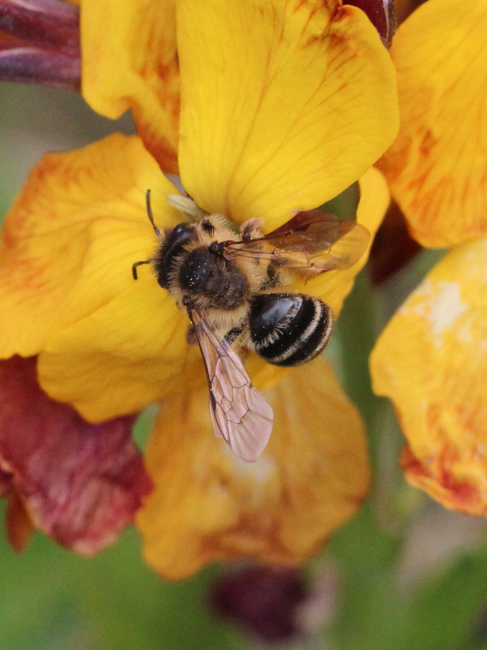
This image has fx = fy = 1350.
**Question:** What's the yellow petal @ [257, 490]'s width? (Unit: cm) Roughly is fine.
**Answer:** 1 cm

